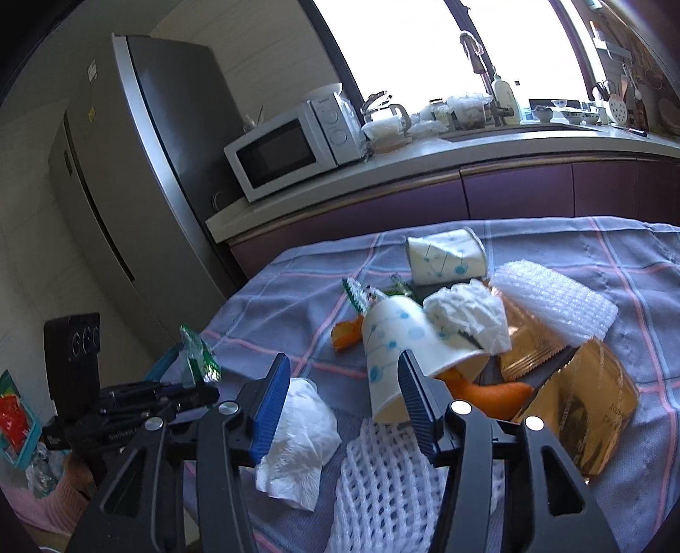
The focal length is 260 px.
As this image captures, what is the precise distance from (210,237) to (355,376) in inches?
30.23

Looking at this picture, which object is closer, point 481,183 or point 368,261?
point 368,261

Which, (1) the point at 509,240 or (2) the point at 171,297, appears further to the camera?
(2) the point at 171,297

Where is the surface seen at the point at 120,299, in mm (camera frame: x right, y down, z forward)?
(-1175, 25, 1011)

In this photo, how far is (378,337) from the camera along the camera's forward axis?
181 mm

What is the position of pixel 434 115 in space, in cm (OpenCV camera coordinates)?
(40.7, -78.3, 89.3)

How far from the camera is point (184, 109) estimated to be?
2.175 feet

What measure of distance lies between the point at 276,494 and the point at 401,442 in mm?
87

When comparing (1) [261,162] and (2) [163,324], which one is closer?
(1) [261,162]

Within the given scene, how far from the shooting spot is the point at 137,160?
544 millimetres

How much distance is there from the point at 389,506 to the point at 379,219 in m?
0.629

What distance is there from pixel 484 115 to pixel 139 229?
140.0 centimetres

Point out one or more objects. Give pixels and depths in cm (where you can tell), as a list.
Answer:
- white foam net (382, 489)
- crumpled white tissue (297, 443): 15.0 cm
- gold foil packet (582, 408)

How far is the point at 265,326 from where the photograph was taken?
1.085 ft

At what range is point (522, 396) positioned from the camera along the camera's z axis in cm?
12.5

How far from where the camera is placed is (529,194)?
505 millimetres

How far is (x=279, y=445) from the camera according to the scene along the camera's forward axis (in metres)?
0.147

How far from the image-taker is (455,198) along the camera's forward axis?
571 mm
